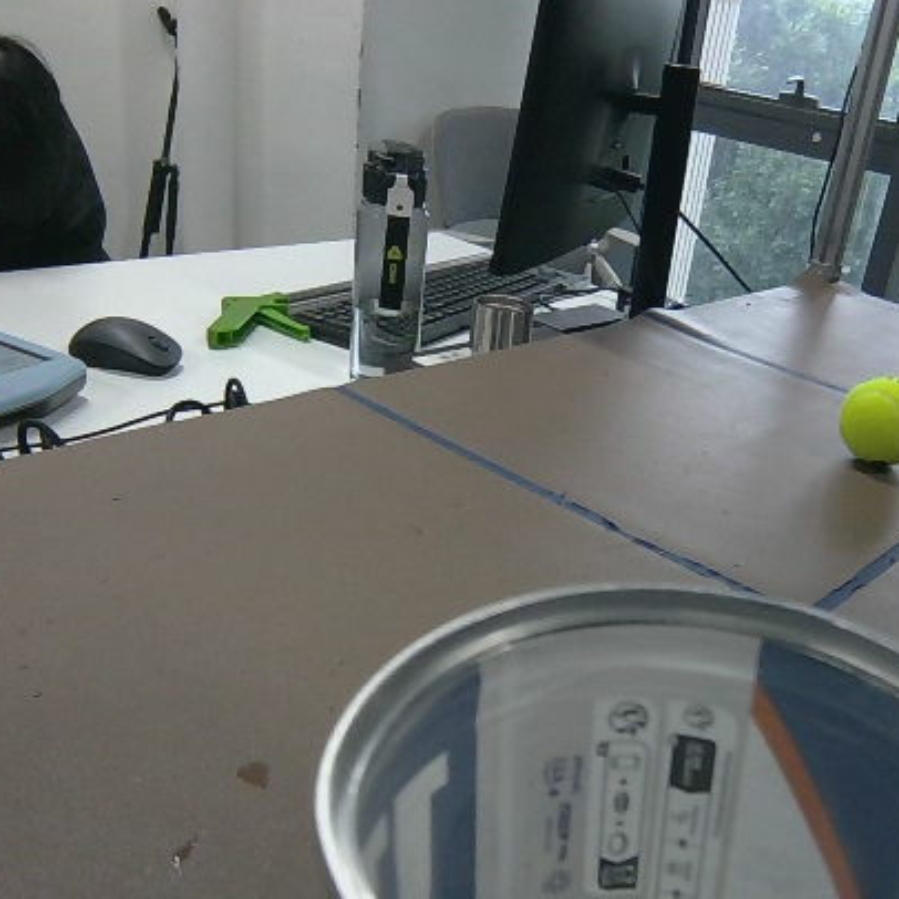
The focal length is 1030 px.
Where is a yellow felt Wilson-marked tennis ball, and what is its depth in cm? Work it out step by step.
Pixel: (886, 417)
Edge pixels: (886, 377), (886, 463)
Size in pixels = 463 - 377 = 86 px
Physical size: about 6.3 cm
Distance = focal length * physical size / size in pixels = 1030 * 6.3 / 86 = 75.5 cm
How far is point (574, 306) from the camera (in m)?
1.385
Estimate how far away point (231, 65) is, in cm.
236.2
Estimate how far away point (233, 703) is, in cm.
43.1
